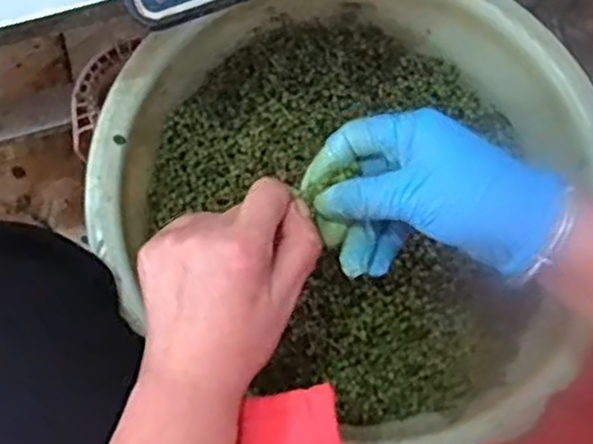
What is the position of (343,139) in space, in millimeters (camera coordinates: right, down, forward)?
(24, -46, 416)

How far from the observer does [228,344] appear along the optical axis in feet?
1.254

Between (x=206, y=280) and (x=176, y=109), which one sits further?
(x=176, y=109)

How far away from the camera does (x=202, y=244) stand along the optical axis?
1.252ft

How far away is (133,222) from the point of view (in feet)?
1.873

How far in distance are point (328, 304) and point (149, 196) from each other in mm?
167

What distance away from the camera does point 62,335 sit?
17.86 inches

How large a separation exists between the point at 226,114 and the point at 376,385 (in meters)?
0.236

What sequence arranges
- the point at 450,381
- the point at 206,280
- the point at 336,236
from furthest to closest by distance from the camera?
the point at 450,381
the point at 336,236
the point at 206,280

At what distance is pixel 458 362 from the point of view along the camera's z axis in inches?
22.81

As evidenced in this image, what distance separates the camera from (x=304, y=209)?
1.341ft

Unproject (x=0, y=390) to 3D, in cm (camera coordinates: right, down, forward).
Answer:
(-16.0, 9.0, 41.2)

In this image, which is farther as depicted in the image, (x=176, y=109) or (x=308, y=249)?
(x=176, y=109)

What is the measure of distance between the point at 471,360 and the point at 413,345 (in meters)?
0.041

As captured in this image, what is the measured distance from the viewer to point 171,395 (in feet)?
1.232

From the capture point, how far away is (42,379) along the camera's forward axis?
1.426 ft

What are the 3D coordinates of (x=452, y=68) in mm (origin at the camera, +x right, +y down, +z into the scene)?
(132, -133, 660)

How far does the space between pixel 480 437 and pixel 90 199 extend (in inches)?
12.12

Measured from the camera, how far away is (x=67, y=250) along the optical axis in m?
0.482

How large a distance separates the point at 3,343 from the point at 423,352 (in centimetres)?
30.2

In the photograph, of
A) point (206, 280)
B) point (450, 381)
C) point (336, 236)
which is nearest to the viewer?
point (206, 280)

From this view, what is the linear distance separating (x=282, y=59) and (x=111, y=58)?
0.138 m
